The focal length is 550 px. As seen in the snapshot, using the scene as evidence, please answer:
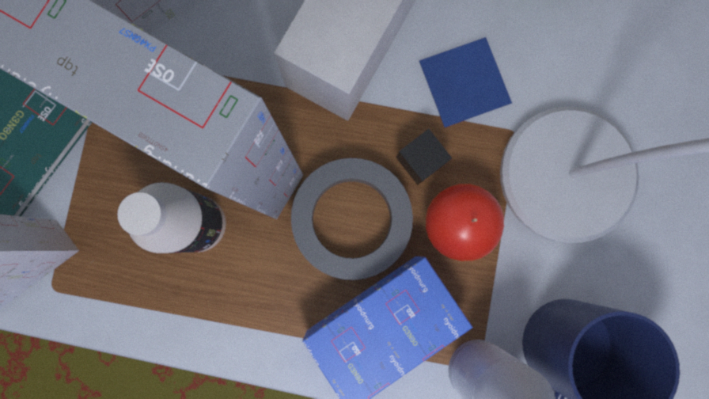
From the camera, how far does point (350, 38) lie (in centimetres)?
45.6

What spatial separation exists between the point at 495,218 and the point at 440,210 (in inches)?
1.93

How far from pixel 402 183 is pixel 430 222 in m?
0.06

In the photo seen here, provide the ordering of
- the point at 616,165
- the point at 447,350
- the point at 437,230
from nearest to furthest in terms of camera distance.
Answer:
1. the point at 616,165
2. the point at 437,230
3. the point at 447,350

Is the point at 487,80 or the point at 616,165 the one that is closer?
the point at 616,165

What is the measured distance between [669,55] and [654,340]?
29.8 cm

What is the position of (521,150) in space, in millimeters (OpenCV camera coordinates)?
(163, -47, 531)

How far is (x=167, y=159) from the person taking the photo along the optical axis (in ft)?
0.86

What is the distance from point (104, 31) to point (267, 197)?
188mm

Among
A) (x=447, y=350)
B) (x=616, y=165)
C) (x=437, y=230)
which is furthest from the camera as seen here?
(x=447, y=350)

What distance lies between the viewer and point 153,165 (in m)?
0.54

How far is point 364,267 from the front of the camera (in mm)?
512

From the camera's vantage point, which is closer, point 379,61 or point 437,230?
point 437,230

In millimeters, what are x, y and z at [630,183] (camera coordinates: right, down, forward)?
(268, -16, 531)

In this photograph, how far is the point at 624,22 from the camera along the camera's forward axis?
1.853 ft

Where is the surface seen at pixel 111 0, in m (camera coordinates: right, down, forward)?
(-0.209, -0.171, 0.469)

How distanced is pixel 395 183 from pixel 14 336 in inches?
46.21

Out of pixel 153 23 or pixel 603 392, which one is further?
pixel 153 23

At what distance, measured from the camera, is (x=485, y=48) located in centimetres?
55.6

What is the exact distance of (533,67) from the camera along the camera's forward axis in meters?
0.56

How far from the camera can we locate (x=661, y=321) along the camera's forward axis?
538 mm

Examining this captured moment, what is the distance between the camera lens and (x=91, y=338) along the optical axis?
0.53 metres

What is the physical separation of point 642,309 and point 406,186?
263mm
